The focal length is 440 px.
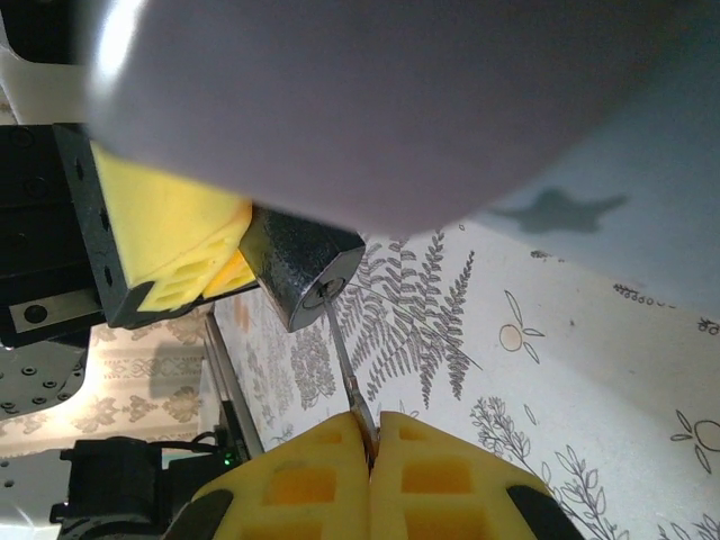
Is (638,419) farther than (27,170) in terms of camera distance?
No

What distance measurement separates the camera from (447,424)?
152mm

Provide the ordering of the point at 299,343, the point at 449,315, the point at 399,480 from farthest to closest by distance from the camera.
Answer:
1. the point at 299,343
2. the point at 449,315
3. the point at 399,480

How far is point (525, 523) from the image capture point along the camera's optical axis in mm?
55

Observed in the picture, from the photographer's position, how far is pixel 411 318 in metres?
0.174

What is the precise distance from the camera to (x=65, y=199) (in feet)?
0.439

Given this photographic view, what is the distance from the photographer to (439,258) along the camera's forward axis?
0.159 meters

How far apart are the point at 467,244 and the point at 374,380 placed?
8.5 centimetres

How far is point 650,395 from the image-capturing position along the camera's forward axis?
92 millimetres

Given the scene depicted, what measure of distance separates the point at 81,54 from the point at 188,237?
0.093m

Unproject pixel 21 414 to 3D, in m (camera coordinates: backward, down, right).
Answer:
(-0.233, 0.078, -0.183)

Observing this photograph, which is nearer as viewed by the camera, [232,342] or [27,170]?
[27,170]

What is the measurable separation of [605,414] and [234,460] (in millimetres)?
394

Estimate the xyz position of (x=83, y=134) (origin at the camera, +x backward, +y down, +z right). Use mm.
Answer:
(-102, -32, -66)

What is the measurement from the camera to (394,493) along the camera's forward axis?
2.46 inches

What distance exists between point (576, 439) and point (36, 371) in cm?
24.8

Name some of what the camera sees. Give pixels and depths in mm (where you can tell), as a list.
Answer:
- thin key (344,362)
- padlock (302,268): 90 mm

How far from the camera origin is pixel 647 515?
3.62 inches
